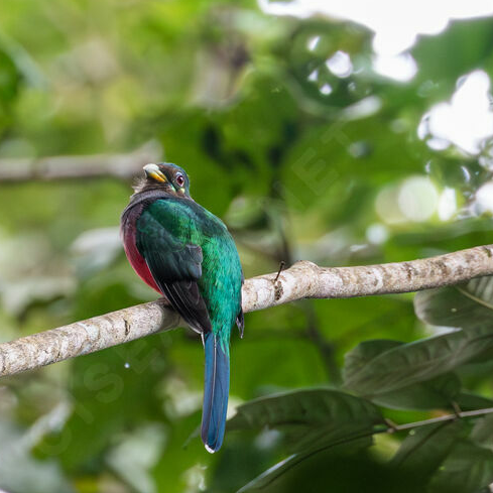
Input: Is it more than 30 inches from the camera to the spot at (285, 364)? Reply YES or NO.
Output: YES
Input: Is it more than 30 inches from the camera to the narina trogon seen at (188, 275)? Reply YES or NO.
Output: YES
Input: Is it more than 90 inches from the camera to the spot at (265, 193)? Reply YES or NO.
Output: NO
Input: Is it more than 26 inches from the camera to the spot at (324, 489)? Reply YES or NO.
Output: YES
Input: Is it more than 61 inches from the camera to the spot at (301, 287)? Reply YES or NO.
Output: NO
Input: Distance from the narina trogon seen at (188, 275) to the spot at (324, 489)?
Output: Around 32.4 centimeters.
